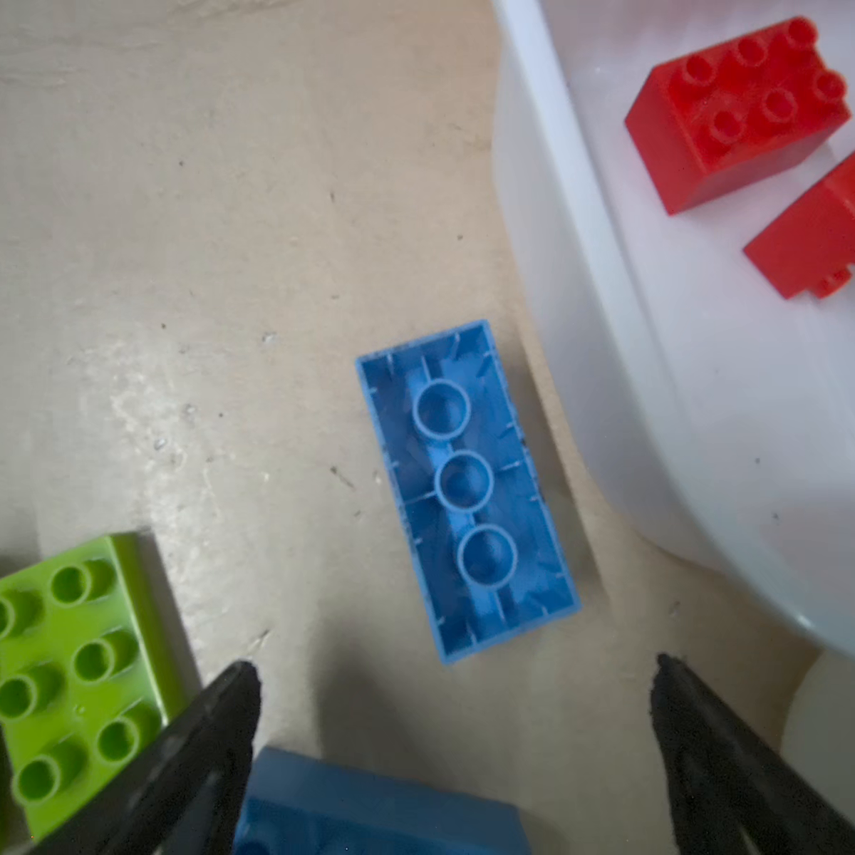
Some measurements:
Q: In terms of distance to the camera, which is greater: the lime green lego at (85, 696) or the small red lego at (736, 108)? Tell me briefly.
A: The small red lego is the more distant one.
Q: Determine the physical width of the blue lego at (494, 577). Tell me briefly.
A: Looks like 3.0 centimetres.
Q: For this image, determine the depth of the blue lego at (494, 577). Tell me briefly.
A: It's 10.1 centimetres away.
